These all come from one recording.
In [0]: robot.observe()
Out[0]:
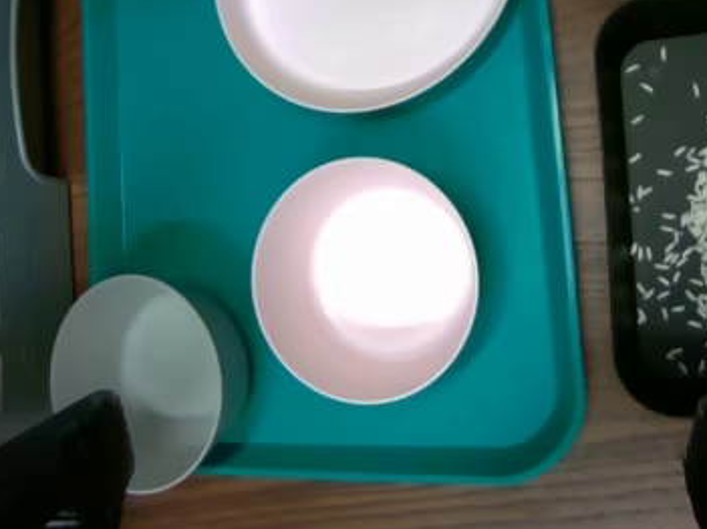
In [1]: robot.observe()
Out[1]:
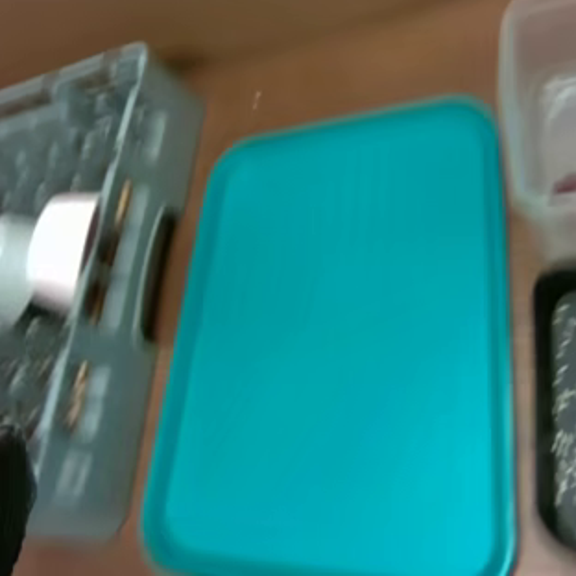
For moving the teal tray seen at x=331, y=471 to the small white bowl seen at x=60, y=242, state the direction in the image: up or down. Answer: up
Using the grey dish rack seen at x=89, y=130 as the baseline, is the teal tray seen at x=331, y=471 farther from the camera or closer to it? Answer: closer
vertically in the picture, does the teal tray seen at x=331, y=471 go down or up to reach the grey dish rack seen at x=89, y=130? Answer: up
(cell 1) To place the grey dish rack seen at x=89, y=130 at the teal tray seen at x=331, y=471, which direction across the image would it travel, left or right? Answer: right
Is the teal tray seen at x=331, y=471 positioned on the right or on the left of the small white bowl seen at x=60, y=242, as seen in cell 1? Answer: right
